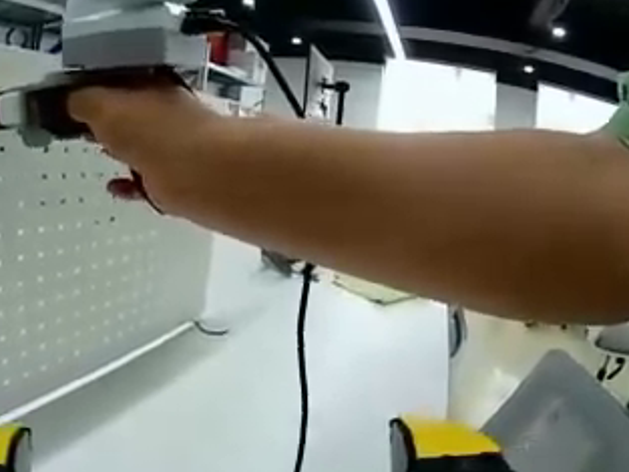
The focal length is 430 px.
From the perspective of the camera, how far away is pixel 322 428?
475 mm

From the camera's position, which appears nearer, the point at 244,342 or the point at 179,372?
the point at 179,372

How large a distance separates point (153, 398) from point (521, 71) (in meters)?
6.396

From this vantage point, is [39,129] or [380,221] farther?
[39,129]

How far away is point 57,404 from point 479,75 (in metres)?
6.342

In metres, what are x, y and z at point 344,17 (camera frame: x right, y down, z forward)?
(0.530, -2.815, 5.041)

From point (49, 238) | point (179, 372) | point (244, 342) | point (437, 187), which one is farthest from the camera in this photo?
point (244, 342)

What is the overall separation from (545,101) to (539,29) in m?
1.514

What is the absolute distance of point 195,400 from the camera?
0.472 m

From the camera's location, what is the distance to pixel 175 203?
8.27 inches

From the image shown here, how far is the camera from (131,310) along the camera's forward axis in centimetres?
50.8

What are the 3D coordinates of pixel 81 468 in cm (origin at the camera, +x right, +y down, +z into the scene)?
(-20.2, 22.2, 30.7)

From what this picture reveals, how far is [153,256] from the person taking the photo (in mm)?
532

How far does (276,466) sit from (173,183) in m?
0.326

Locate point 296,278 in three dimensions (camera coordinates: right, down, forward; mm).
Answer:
(-44, 104, 1056)

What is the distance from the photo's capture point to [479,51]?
17.040 feet

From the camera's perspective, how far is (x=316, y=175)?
182 millimetres

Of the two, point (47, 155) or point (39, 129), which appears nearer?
point (39, 129)

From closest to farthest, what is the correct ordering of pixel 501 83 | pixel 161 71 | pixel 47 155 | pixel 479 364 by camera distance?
1. pixel 161 71
2. pixel 47 155
3. pixel 479 364
4. pixel 501 83

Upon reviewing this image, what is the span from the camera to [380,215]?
17.5 centimetres

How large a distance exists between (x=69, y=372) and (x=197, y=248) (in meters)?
0.286

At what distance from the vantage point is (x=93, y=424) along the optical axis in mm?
374

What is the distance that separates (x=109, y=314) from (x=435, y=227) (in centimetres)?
43.0
